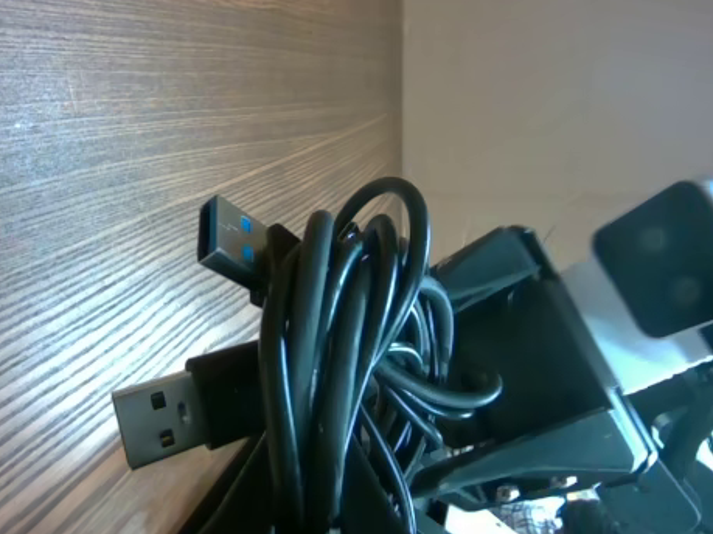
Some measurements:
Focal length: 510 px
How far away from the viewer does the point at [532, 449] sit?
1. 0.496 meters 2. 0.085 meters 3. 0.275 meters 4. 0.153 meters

4.

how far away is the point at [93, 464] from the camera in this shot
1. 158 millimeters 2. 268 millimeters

2.

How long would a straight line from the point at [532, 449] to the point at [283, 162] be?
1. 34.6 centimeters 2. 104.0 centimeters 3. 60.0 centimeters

1.

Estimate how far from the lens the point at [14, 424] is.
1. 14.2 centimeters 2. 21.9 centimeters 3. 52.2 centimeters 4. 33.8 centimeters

2.

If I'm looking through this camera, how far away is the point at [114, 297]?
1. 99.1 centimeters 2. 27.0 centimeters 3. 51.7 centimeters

2.

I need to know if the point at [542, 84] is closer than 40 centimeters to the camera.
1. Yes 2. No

2.

